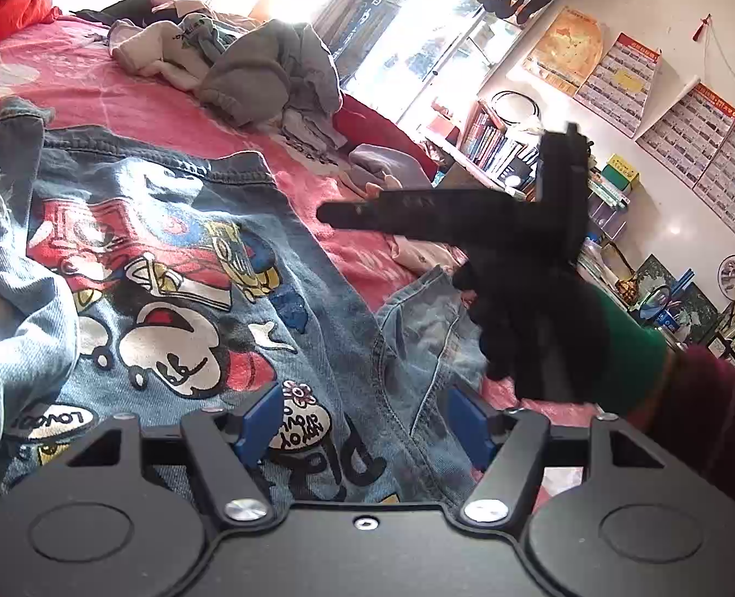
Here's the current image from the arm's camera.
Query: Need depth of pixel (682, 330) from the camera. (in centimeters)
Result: 122.7 cm
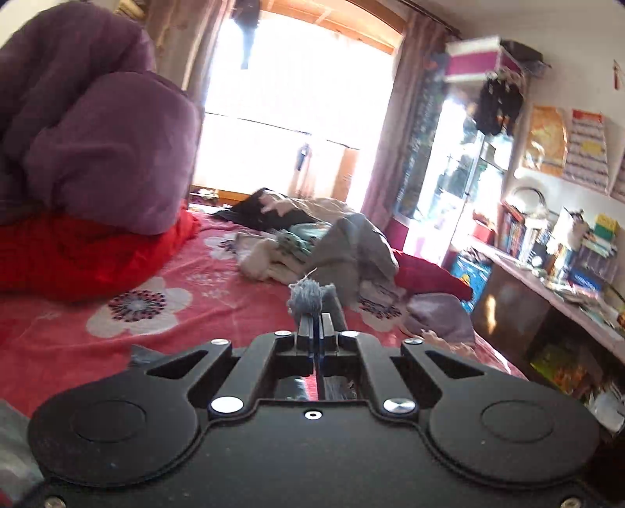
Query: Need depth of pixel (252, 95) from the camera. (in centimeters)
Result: 296.7 cm
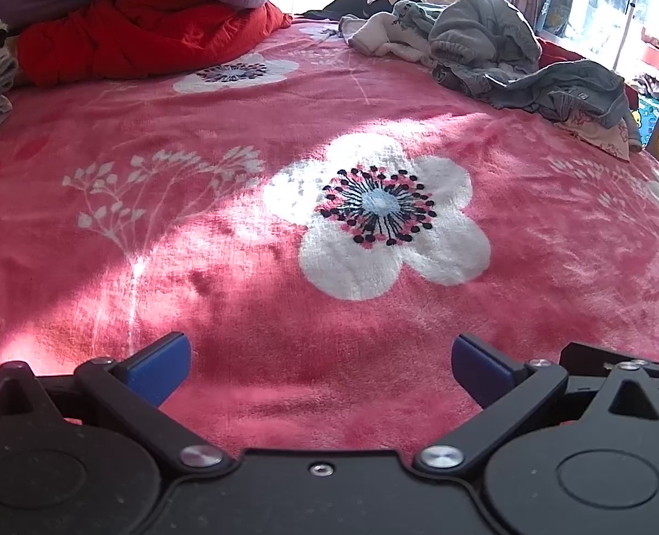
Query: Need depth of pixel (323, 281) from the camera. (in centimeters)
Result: 30.6 cm
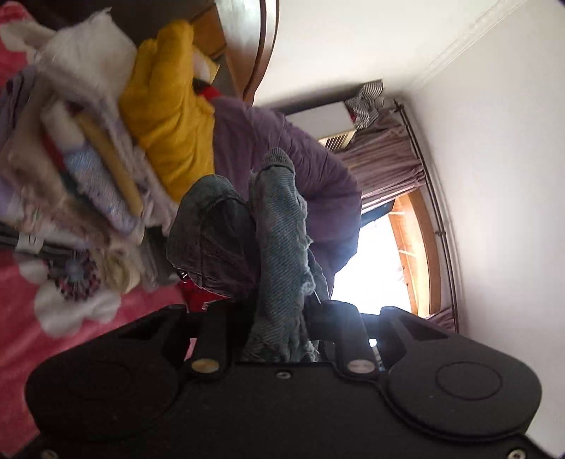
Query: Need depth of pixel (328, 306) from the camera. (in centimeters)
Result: 10.2 cm
